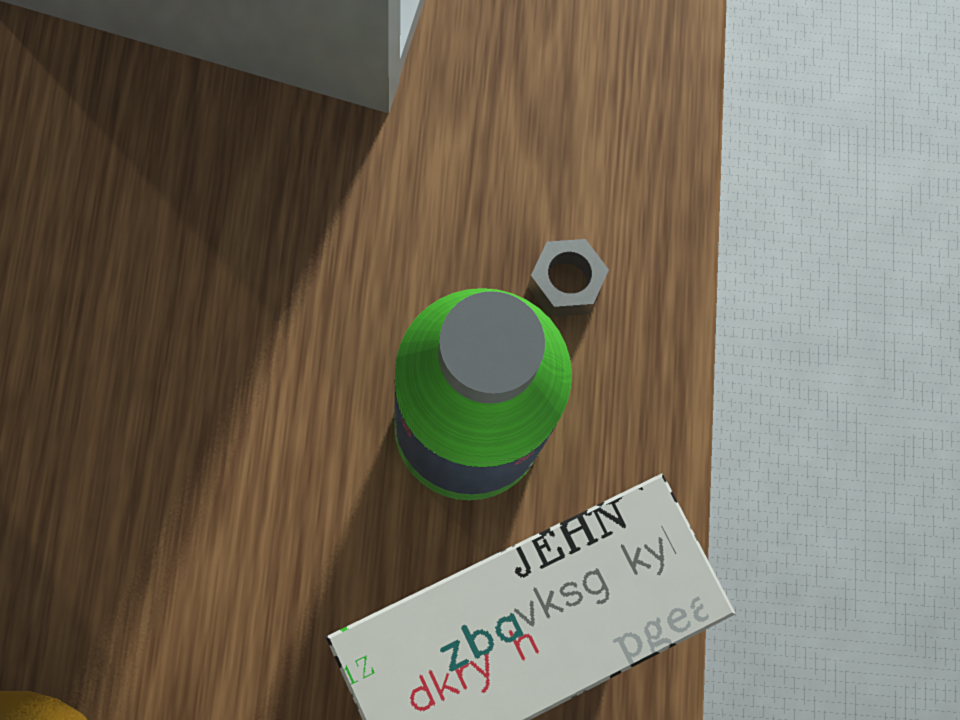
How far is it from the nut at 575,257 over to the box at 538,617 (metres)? 0.216 meters
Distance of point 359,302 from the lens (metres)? 0.491 meters
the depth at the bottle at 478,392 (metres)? 0.364 meters
